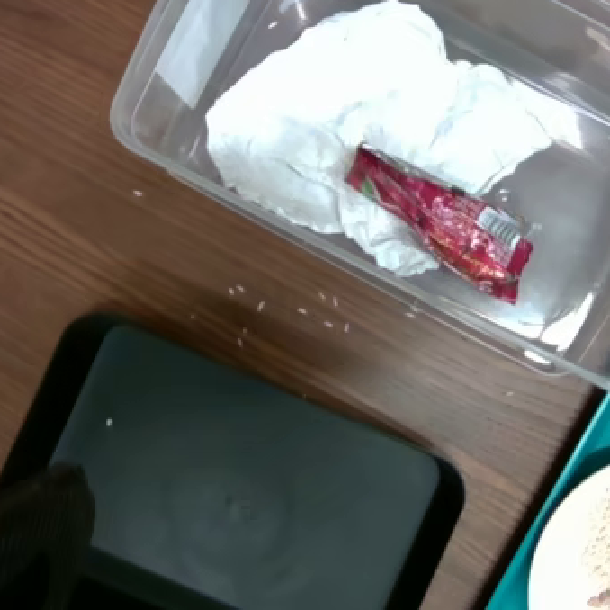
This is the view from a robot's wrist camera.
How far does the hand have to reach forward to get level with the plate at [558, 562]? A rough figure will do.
20 cm.
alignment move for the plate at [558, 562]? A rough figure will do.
Right by 12 cm and down by 27 cm.
